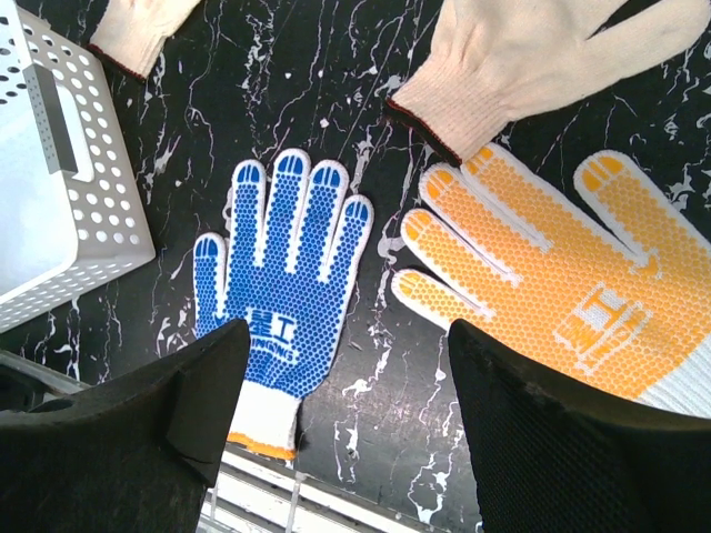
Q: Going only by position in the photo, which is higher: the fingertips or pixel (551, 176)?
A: pixel (551, 176)
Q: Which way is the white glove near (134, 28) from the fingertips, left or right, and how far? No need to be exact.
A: left 0.18m
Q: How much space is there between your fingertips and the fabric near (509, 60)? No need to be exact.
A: 0.21m
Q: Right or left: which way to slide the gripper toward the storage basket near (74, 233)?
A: left
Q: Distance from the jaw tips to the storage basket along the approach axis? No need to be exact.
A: 0.12m
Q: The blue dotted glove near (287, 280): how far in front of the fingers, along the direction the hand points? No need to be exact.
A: 0.12m
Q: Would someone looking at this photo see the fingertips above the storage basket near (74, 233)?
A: no
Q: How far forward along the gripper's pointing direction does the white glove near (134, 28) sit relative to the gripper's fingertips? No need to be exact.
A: 0.30m
